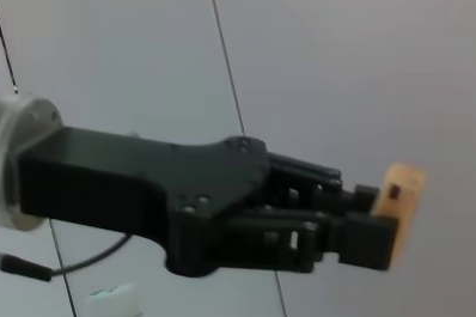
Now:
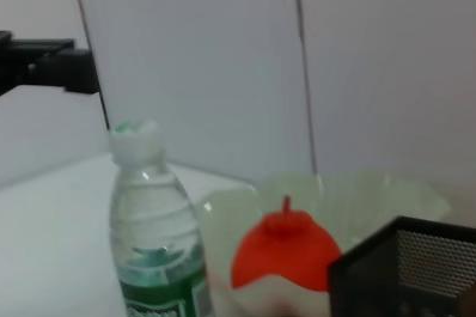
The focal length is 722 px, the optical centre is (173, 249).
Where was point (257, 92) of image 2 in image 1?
[229, 291]
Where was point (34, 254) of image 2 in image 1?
out of view
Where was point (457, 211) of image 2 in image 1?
out of view
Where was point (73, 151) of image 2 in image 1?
out of view
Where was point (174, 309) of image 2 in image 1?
out of view
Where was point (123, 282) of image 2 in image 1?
out of view
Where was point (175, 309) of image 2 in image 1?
out of view
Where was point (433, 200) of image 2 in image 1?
out of view
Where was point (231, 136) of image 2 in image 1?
out of view
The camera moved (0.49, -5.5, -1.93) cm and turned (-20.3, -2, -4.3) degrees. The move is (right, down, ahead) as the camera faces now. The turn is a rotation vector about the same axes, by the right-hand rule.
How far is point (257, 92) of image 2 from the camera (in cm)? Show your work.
Match in image 1: (229, 291)
Lens distortion: small
With the camera's turn undone = (229, 291) rotated by (20.3, 2, 4.3) degrees = (264, 34)
Parallax in y = 34 - 92 = -58 px
Pixels from centre = 34 - 249 = -215 px
Depth = (focal length * move down - pixels from centre * move ahead) / parallax = (722 * (-5.5) - (-215) * (-1.93)) / (-58) = (-3971 - 414.95) / (-58) = -4385.95 / (-58) = 75.6 cm
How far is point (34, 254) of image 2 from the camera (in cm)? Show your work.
Match in image 1: out of view, so can't triangulate
Depth by eye ≈ 74.6 cm
